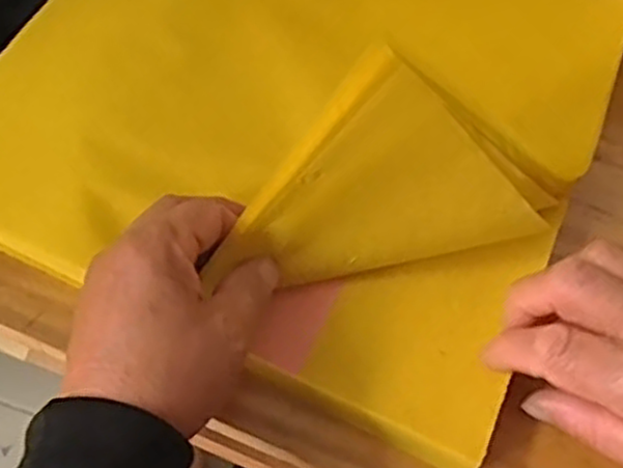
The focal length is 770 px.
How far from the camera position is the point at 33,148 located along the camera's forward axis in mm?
366

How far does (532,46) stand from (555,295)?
0.188 m

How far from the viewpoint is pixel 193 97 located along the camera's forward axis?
0.400 meters

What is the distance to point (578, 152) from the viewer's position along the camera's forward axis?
398 millimetres

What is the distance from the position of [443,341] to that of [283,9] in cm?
21.1

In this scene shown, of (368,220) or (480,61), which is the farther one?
(480,61)

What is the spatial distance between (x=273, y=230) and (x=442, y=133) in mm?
81

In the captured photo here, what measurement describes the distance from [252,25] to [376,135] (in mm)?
156

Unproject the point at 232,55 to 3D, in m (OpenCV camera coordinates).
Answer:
(-0.043, -0.098, 0.417)

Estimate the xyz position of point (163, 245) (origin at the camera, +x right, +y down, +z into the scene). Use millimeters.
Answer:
(-56, 4, 288)

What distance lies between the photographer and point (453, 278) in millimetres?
364

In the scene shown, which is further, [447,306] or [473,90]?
[473,90]

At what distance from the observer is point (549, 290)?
12.20 inches

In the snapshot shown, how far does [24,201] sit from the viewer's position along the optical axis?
35.6cm

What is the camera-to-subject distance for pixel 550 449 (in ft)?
1.127

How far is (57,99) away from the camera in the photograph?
379 mm

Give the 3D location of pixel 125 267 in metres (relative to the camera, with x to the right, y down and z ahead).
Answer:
(-0.070, 0.012, 0.285)

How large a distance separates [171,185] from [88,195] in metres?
0.040

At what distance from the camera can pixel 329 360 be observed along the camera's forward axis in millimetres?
334

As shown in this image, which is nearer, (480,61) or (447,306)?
(447,306)

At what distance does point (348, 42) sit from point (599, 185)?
0.511 ft

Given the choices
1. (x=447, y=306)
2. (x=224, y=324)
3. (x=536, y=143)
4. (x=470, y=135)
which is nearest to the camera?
(x=224, y=324)

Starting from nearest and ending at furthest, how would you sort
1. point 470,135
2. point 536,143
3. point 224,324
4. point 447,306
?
point 224,324 < point 470,135 < point 447,306 < point 536,143
